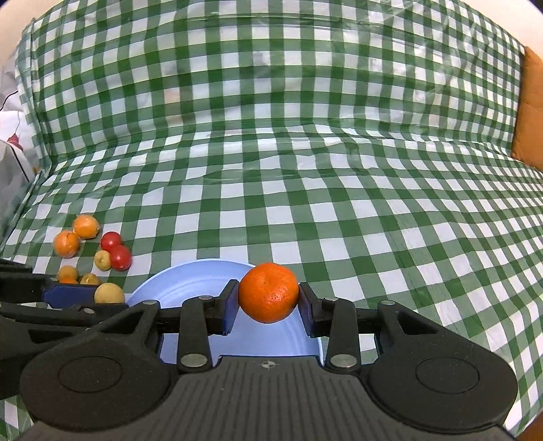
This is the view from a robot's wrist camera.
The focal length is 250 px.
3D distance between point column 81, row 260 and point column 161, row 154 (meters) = 0.240
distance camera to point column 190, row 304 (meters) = 0.090
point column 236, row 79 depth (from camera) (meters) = 0.435
